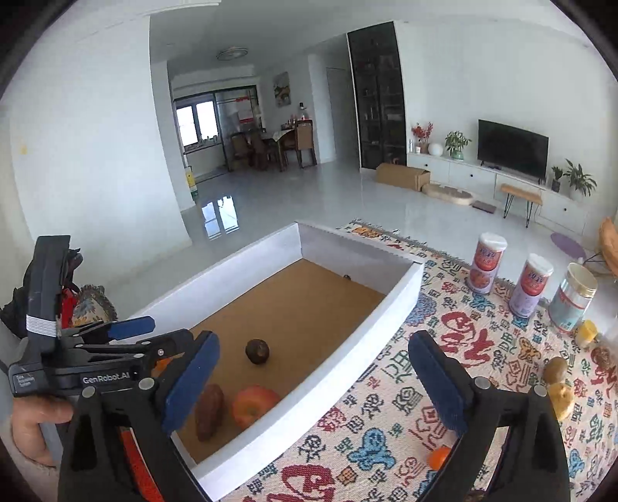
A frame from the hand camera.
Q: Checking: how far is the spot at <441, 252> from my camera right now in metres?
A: About 0.54 meters.
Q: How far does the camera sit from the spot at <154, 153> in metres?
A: About 1.32 meters.
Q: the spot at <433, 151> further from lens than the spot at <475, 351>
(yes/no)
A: Yes.
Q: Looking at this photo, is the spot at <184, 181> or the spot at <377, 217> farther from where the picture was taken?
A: The spot at <184, 181>.
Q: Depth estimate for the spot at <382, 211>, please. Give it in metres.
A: About 2.05 meters.
